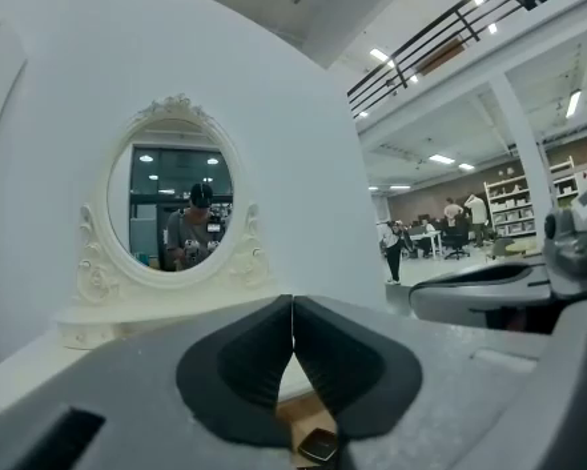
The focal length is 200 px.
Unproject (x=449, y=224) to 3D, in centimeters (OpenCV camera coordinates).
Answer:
(444.7, -15.5, 493.9)

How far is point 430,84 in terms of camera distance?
1990mm

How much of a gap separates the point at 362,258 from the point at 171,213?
36.26 inches

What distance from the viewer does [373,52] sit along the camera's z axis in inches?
122.28

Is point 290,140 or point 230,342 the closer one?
point 230,342

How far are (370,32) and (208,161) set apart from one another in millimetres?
4825

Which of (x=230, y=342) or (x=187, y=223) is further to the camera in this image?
(x=187, y=223)

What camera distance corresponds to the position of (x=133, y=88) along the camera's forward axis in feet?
1.744

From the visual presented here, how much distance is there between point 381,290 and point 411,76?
330.8cm

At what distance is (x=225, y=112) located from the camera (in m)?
0.725

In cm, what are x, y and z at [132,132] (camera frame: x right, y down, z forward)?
(-57.8, -34.1, 53.6)

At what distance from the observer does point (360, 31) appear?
263.1 centimetres

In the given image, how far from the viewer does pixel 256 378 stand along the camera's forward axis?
0.270ft

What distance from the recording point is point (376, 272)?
110.5cm

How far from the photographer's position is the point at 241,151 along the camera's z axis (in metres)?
0.754

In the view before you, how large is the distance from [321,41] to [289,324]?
18.731 ft

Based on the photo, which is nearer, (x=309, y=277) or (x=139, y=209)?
(x=139, y=209)
